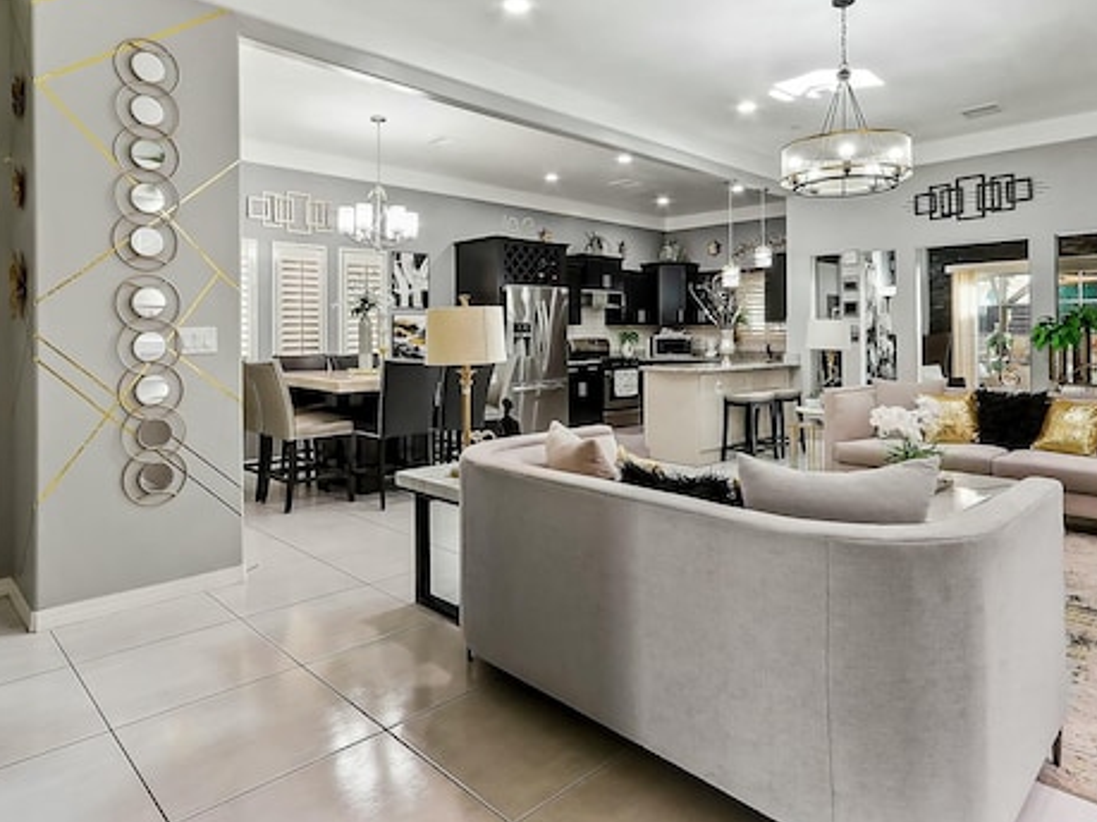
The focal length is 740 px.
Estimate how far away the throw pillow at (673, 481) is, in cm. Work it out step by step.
Edges: (618, 465), (742, 493)
Physical span ≈ 35.9 cm
Apparent span = √((742 − 618)² + (493 − 465)²) = 127 px
Depth = focal length × physical span / apparent span = 740 × 35.9 / 127 = 209.2 cm
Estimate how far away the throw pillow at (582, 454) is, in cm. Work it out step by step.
Edges: (544, 451), (620, 451)
Physical span ≈ 24.8 cm
Apparent span = 620 − 544 = 76 px
Depth = focal length × physical span / apparent span = 740 × 24.8 / 76 = 241.5 cm
